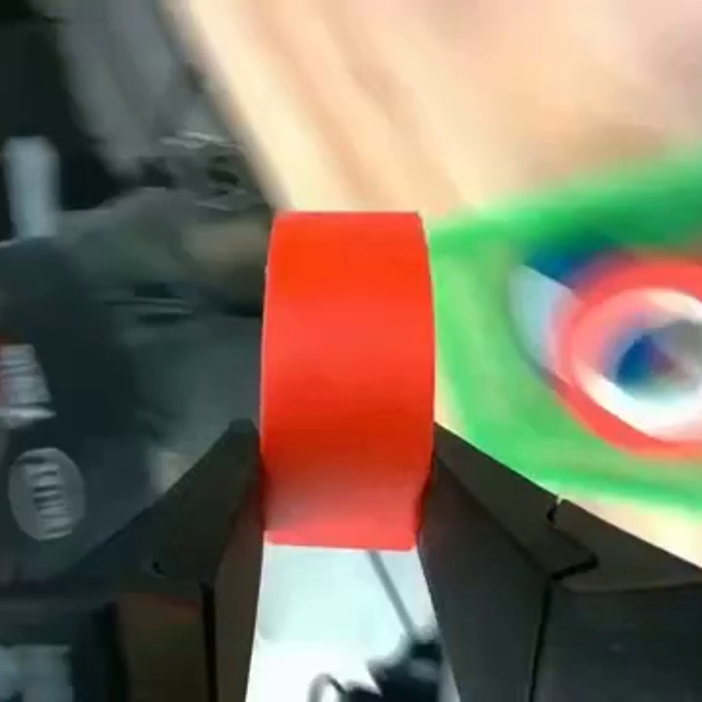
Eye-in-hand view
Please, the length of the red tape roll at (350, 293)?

5.4 cm

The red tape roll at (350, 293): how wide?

2.4 cm

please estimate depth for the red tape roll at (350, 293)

9.2 cm

